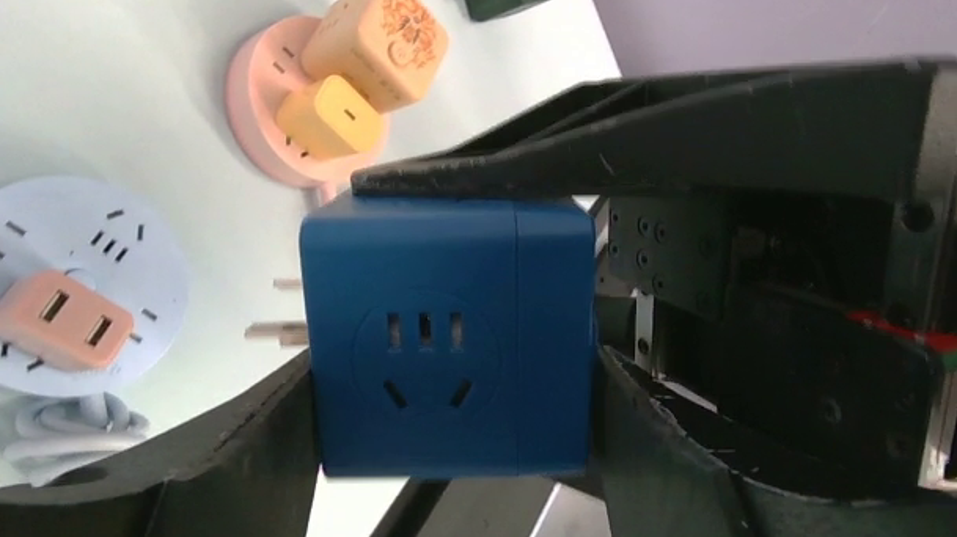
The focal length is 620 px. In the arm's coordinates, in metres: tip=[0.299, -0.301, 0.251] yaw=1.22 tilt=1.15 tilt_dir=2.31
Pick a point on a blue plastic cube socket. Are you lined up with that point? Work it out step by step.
Blue plastic cube socket: pixel (450, 306)
Going straight down, the gripper lands at: (456, 354)
Offset right in the picture: about -0.019 m
Offset up in the picture: about 0.010 m
Picture right, in the arm's axes = (cos(yaw), sin(yaw)) = (cos(1.22), sin(1.22)) = (0.344, 0.939)
Picture up, in the arm's axes = (-sin(yaw), cos(yaw)) = (-0.939, 0.344)
Move = offset right * picture right + offset up * picture up = -0.019 * (0.344, 0.939) + 0.010 * (-0.939, 0.344) = (-0.016, -0.014) m
Goal = tip + move = (0.299, -0.301) + (-0.016, -0.014) = (0.283, -0.315) m
Distance to move = sqrt((-0.016)^2 + (-0.014)^2) = 0.021 m
Lined up (within 0.02 m)? 0.021 >= 0.02, so no
